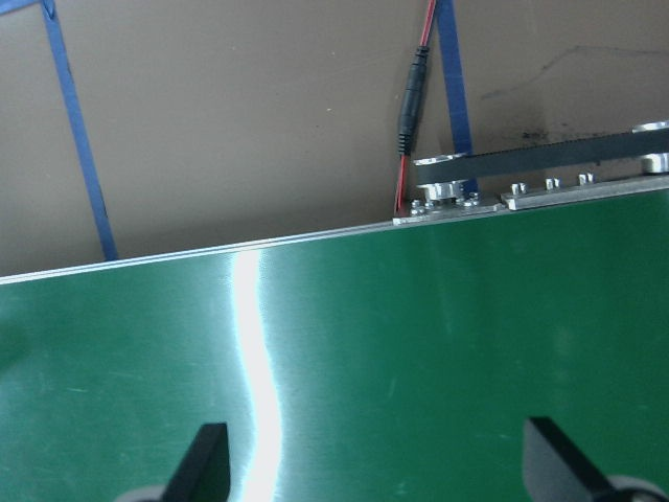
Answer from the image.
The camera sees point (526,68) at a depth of 26.7 centimetres.
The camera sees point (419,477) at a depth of 25.0 centimetres.
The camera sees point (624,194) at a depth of 20.5 centimetres.
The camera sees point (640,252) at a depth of 21.0 centimetres.
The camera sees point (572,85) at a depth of 26.5 centimetres.
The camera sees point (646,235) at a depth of 20.8 centimetres.
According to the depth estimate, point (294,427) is 25.9 centimetres from the camera.
